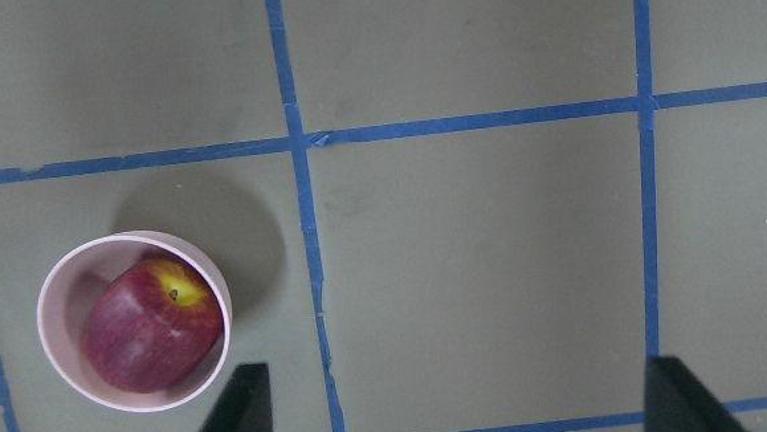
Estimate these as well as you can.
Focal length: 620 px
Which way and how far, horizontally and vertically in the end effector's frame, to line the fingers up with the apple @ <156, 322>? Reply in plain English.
The gripper should go 0.165 meters left and 0.066 meters down.
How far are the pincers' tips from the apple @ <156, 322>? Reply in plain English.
About 0.270 meters.
